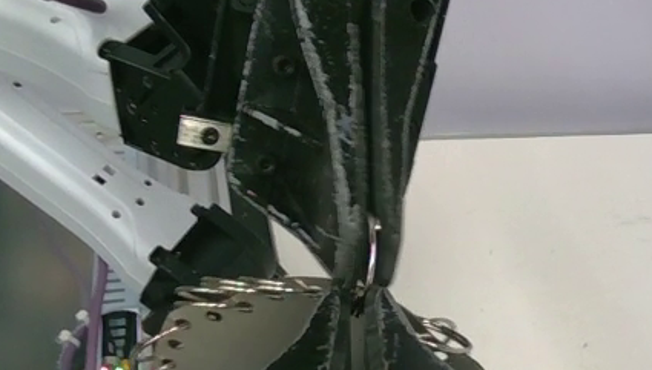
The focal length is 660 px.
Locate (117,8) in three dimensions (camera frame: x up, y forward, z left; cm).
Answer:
(8.8, 34.4, 10.4)

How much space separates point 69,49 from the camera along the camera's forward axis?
1.131ft

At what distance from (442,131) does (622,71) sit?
0.801 ft

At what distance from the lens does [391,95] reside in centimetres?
17.0

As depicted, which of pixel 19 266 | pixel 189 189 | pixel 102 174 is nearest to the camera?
pixel 102 174

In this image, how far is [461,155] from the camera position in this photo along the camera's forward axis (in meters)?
0.782

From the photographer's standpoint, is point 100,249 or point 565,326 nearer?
point 100,249

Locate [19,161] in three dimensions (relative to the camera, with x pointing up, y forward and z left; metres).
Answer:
(0.014, 0.430, 0.193)

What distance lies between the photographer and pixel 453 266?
2.160 feet

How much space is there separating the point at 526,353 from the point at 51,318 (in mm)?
420

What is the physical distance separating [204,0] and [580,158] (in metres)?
0.634

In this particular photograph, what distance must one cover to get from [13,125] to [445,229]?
16.78 inches

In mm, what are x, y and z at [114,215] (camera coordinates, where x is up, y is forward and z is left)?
(-21, 447, 140)

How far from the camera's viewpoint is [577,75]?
83.2 cm

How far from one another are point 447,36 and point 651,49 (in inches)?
11.16

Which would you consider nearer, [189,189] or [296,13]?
[296,13]

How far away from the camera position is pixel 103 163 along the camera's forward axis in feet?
1.476

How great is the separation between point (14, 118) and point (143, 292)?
0.139 meters

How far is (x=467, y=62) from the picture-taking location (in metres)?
0.784

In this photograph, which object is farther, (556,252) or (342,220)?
(556,252)

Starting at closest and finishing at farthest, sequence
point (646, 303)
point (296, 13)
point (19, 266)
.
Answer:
1. point (296, 13)
2. point (19, 266)
3. point (646, 303)

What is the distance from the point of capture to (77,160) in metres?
0.440

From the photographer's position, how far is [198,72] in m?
0.312
